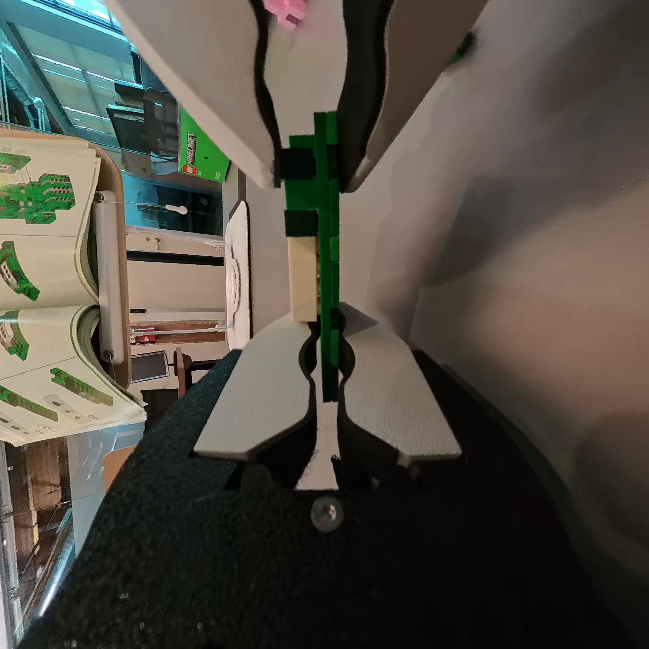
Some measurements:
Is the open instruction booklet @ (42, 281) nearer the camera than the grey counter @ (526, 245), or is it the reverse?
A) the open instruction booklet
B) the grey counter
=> B)
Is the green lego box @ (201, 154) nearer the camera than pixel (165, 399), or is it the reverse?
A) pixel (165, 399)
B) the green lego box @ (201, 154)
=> B)
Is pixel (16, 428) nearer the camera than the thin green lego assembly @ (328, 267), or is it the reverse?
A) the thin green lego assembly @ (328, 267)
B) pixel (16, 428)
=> A)
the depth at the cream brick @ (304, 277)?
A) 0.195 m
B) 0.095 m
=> B)
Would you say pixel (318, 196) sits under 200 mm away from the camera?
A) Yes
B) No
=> A)
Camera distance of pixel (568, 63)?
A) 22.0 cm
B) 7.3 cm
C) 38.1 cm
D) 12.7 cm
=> B)
